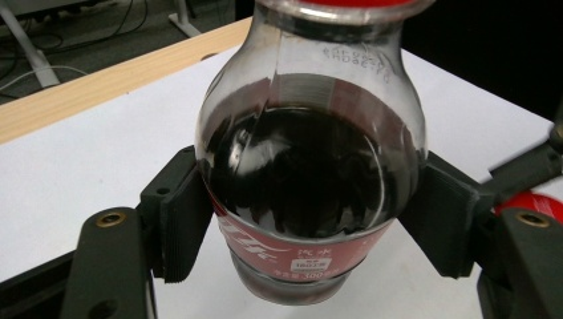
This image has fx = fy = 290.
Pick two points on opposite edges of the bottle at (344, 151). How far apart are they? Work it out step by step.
Real span ≈ 6.4 cm
Endpoints: (195, 148), (425, 153)
Apparent span = √((425 - 195)² + (153 - 148)²) = 230 px
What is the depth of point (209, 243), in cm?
24.8
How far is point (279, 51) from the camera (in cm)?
6.3
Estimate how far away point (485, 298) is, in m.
0.069
